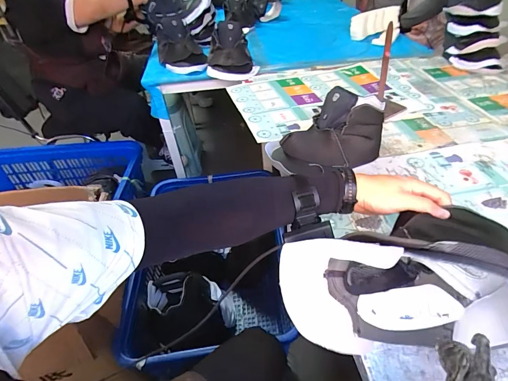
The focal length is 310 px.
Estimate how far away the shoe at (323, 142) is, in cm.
71.0
